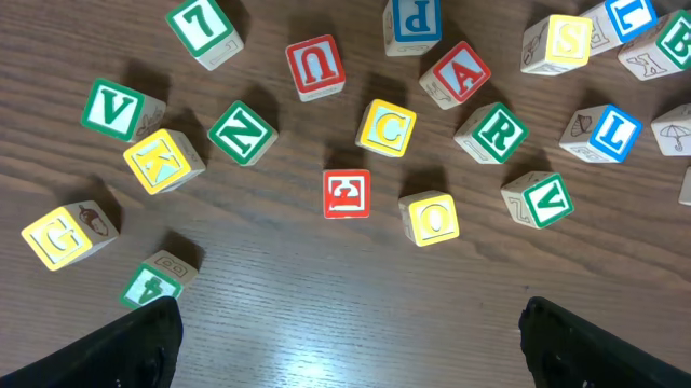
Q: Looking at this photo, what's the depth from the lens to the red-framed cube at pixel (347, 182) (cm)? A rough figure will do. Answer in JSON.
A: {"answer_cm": 22}
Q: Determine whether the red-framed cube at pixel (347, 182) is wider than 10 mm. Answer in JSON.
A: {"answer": true}
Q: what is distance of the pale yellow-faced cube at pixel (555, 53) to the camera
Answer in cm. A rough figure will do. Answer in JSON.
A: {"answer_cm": 23}
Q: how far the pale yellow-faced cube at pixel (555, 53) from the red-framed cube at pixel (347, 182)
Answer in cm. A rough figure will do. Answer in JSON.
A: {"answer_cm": 16}
